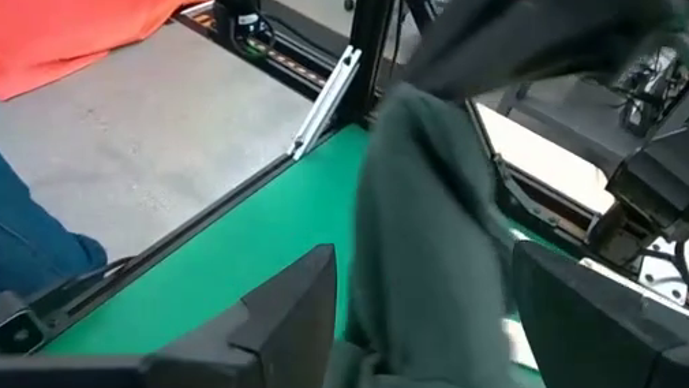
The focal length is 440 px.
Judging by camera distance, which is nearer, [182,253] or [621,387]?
[621,387]

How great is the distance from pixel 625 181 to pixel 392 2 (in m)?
0.299

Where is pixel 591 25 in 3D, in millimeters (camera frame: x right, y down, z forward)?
(76, -52, 129)

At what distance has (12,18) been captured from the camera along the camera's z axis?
1.675 metres

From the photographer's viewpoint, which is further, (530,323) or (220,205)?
(220,205)

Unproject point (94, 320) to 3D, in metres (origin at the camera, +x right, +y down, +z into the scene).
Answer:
(-0.209, 0.106, 0.384)

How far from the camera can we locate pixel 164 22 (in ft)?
6.965

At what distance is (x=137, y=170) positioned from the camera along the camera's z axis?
5.258 ft

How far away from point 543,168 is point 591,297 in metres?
0.554

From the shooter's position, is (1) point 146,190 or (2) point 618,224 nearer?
(2) point 618,224

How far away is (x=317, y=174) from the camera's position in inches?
21.28

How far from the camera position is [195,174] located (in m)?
1.625

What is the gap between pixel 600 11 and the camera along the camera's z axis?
5.02 inches

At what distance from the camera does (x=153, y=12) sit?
204.0 cm

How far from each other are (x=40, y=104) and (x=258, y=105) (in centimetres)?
81.5

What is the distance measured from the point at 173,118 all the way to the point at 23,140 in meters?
0.499

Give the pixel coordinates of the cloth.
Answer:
(434, 262)

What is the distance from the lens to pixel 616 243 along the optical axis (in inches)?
17.74
